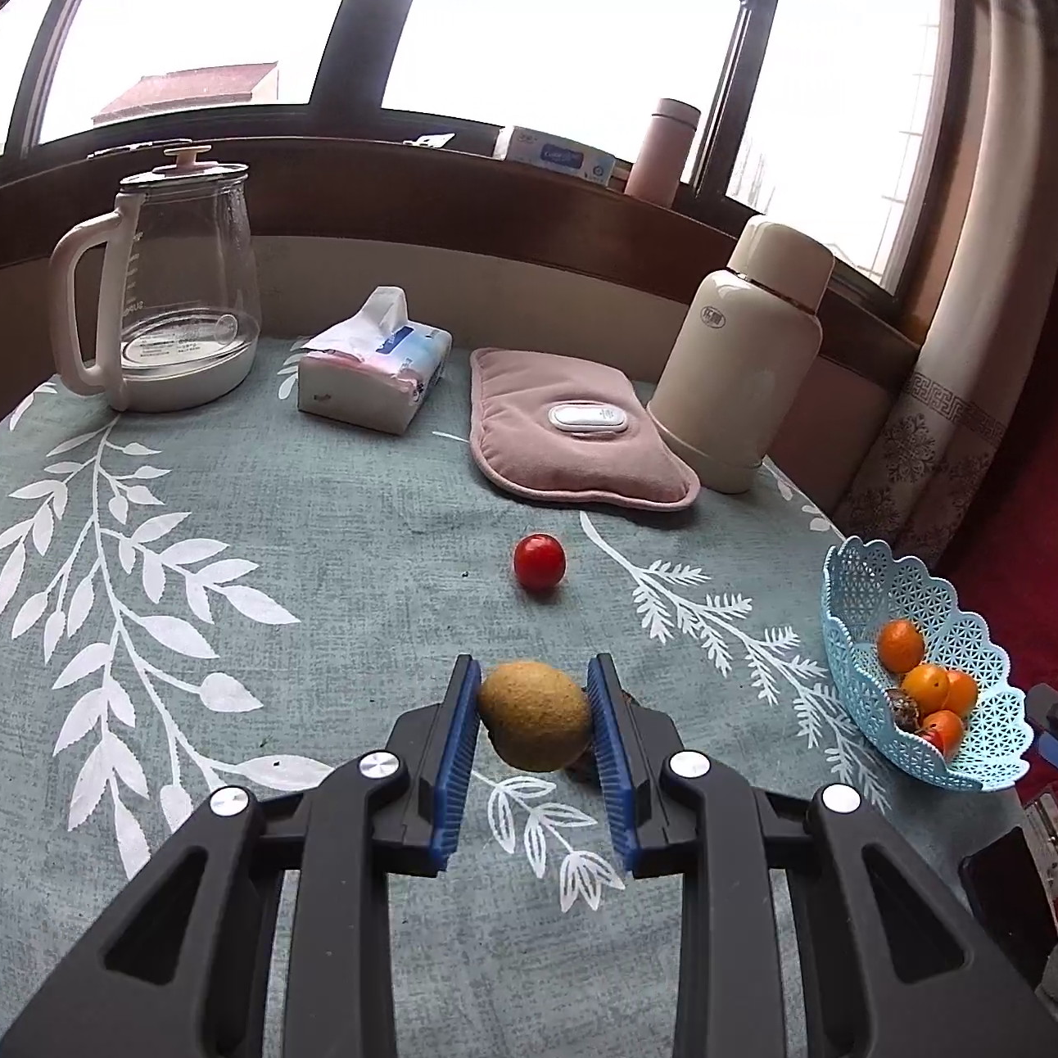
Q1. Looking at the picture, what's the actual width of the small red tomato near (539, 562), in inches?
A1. 1.1

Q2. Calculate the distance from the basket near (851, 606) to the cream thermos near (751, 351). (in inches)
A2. 8.5

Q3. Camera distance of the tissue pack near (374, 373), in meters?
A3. 0.332

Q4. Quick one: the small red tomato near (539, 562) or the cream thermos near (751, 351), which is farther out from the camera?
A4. cream thermos

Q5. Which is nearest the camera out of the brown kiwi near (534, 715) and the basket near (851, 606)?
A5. brown kiwi

